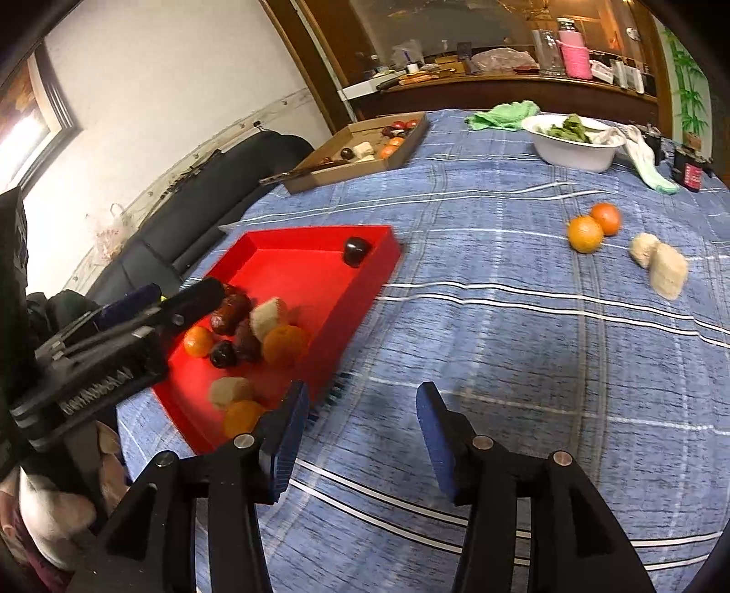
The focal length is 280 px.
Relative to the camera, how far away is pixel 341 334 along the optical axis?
197 millimetres

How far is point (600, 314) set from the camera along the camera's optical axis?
0.453 feet

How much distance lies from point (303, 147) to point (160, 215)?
0.754 meters

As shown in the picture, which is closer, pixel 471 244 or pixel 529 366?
pixel 529 366

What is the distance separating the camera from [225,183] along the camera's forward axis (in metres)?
1.033

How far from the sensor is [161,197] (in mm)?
1002

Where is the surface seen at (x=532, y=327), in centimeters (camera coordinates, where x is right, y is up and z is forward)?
(11.1, -0.8, 15.7)

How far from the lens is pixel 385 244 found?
22.5 centimetres

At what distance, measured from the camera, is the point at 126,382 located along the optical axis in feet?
0.228

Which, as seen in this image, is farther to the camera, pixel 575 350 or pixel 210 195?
pixel 210 195

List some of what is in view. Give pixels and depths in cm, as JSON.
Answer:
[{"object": "red tray", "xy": [291, 242], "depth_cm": 31.9}, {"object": "cardboard box", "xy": [357, 165], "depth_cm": 36.7}]

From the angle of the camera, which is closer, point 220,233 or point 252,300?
point 252,300

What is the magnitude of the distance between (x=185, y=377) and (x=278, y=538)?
20.5 centimetres

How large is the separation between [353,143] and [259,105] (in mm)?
1077

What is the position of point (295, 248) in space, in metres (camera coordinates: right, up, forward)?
(-0.079, 0.079, 0.325)

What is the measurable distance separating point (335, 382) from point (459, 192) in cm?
24.8

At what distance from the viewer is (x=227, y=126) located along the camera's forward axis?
1.086 metres

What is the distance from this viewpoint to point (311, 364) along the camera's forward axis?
17.6 centimetres
